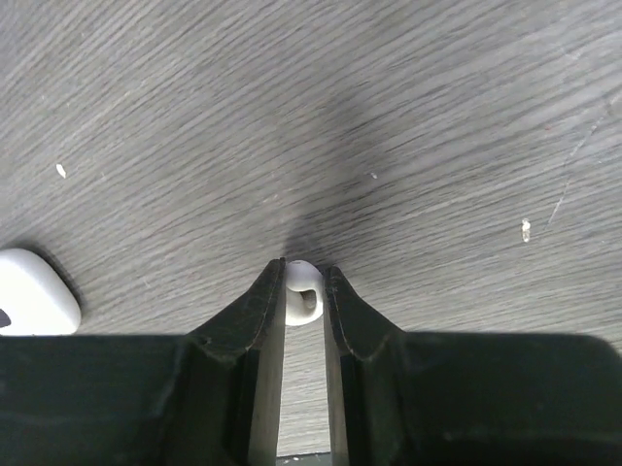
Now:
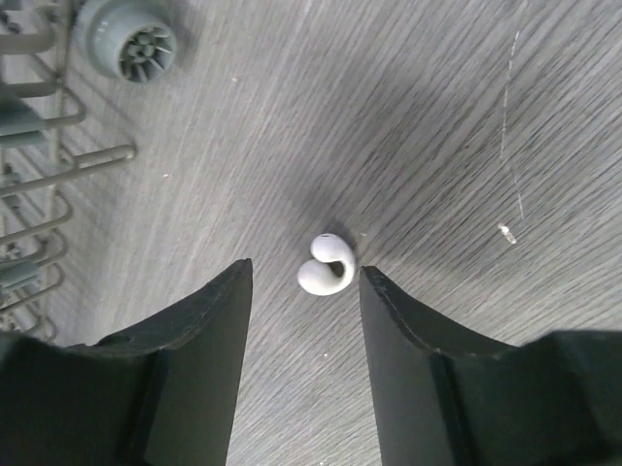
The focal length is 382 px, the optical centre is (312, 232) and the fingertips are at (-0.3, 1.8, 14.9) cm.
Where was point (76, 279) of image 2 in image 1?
out of view
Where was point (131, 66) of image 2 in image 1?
out of view
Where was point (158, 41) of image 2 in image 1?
out of view
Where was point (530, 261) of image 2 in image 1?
[527, 262]
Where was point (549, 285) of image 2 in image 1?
[528, 289]
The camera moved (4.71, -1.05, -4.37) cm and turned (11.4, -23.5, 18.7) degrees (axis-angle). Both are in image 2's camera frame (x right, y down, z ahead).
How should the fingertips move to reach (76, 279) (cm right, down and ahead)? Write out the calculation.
Match in image 1: out of view, so can't triangulate
Depth ≈ 29.4 cm
Right of the camera ≈ -18.4 cm
Down from the camera ≈ 3.6 cm
From the fingertips = (right, down, depth) - fingertips = (-18.4, 3.6, 29.4) - (-0.3, 1.8, 14.9) = (-18.1, 1.8, 14.5) cm
Between the fingers? no
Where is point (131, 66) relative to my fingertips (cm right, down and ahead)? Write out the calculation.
Match in image 1: out of view, so can't triangulate
Depth ≈ 14.1 cm
Right of the camera = (x - centre x) × depth / focal length = (131 - 312) × 14.1 / 382 = -6.7 cm
Down from the camera = (y - centre y) × depth / focal length = (66 - 232) × 14.1 / 382 = -6.1 cm
From the fingertips = (right, down, depth) - fingertips = (-6.7, -6.1, 14.1) - (-0.3, 1.8, 14.9) = (-6.4, -7.9, -0.8) cm
Between the fingers? no
